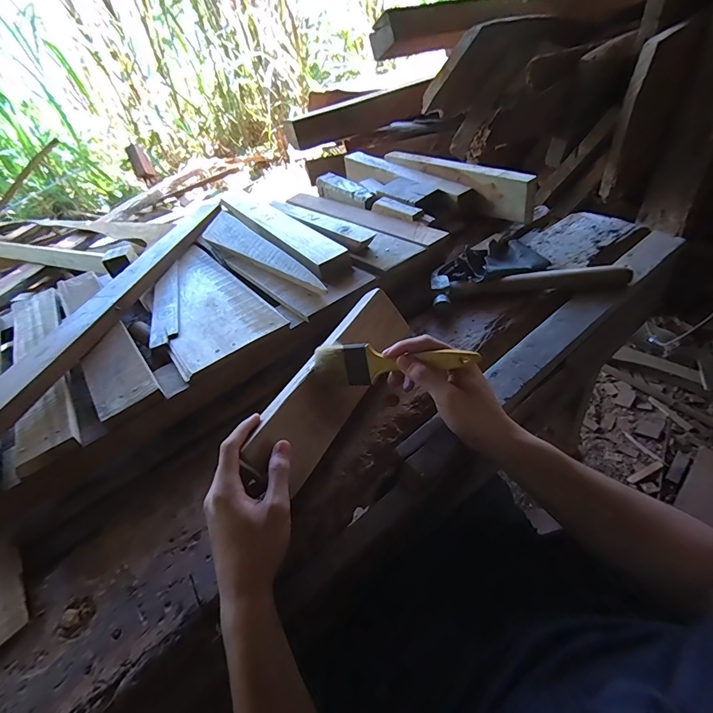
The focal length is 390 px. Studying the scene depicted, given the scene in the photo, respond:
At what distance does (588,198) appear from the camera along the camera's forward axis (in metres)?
1.29

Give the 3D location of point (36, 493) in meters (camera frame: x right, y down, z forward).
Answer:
(-0.371, 0.159, 0.451)

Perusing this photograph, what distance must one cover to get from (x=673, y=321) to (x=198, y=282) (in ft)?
5.03

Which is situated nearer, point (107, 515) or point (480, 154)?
point (107, 515)

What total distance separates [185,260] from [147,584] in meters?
0.57

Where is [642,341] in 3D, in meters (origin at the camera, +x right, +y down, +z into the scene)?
(0.952, -0.050, 1.295)

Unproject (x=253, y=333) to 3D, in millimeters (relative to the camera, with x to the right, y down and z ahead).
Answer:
(-140, -30, 526)

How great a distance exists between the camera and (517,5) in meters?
1.24

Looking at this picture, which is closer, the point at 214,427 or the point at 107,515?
the point at 107,515

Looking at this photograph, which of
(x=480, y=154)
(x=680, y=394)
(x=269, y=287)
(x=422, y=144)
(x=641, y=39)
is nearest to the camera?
(x=269, y=287)

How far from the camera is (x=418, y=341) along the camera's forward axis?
0.40m

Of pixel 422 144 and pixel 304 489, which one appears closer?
pixel 304 489

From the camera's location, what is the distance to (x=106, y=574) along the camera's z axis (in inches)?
15.28

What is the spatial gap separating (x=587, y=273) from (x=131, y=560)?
66.5cm

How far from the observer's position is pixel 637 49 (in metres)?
1.03

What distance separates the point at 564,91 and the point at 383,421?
3.761 ft

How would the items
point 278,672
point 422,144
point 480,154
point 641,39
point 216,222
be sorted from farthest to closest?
point 422,144 > point 480,154 > point 641,39 > point 216,222 > point 278,672

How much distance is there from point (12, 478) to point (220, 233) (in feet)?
1.62

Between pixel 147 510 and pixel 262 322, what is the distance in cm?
26.7

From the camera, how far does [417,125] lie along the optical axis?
1719mm

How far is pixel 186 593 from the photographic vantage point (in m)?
0.36

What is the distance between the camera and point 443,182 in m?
0.77

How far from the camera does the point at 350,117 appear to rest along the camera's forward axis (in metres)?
1.76
